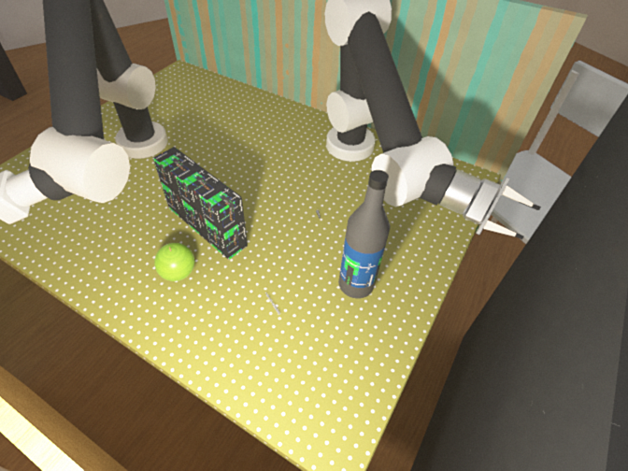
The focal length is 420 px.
the bottle seen at 365,240 observed depth: 28.4 inches
closer to viewer the spot at pixel 352,260 vs the spot at pixel 339,130: the spot at pixel 352,260
the spot at pixel 168,124 depth from viewpoint: 48.3 inches
3D distance between the bottle seen at 365,240 and the spot at pixel 352,260: 2.7 inches
